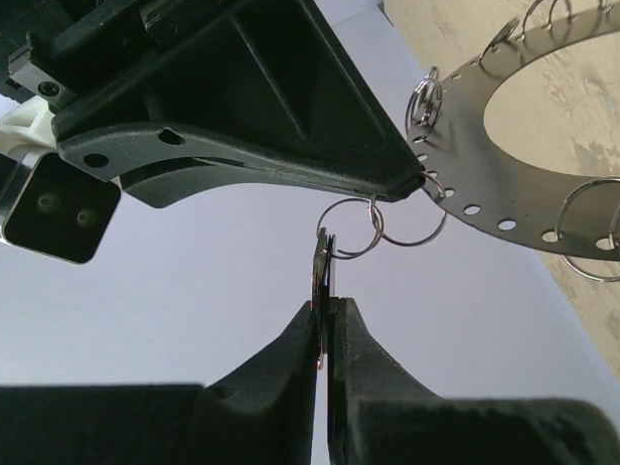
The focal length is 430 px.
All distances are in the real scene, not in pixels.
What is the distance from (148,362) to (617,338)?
27.84 inches

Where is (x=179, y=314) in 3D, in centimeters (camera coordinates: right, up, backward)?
(-21.9, -14.0, -76.1)

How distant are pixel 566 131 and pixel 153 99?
42.0 cm

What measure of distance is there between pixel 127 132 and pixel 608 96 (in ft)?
1.22

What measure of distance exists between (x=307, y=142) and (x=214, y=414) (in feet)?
0.34

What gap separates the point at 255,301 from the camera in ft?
2.43

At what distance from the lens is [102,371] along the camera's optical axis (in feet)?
2.50

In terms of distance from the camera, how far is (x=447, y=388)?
25.93 inches

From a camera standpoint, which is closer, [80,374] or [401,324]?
[401,324]

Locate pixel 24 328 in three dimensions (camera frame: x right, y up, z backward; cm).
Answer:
(-49.9, -17.0, -81.1)

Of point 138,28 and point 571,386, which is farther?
point 571,386

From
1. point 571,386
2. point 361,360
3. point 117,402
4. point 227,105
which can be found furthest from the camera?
point 571,386

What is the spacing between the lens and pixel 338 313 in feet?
0.42

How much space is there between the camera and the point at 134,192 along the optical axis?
183mm

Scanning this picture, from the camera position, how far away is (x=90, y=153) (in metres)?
0.16

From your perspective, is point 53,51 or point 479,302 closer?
point 53,51

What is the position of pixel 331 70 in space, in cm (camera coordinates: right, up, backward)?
(0.7, 4.9, -13.1)

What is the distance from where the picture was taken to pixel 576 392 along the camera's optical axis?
614mm

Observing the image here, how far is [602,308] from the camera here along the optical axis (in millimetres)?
514

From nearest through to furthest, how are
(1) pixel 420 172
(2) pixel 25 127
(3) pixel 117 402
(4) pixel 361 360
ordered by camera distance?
1. (3) pixel 117 402
2. (4) pixel 361 360
3. (1) pixel 420 172
4. (2) pixel 25 127

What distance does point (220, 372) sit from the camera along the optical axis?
71.8 centimetres

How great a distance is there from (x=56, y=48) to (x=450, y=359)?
657 mm

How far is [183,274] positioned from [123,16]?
668 millimetres
